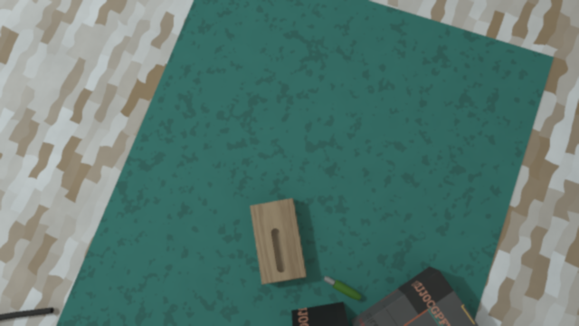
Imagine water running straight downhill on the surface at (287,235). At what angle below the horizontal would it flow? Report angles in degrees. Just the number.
0

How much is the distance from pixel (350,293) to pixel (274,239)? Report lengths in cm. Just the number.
9

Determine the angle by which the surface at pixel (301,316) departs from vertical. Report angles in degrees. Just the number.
32

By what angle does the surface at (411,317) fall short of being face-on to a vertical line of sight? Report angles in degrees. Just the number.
0

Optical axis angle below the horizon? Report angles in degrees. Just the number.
81

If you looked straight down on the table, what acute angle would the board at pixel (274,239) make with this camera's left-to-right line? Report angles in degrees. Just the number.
80

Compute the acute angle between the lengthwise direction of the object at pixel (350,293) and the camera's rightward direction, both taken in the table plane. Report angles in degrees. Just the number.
29

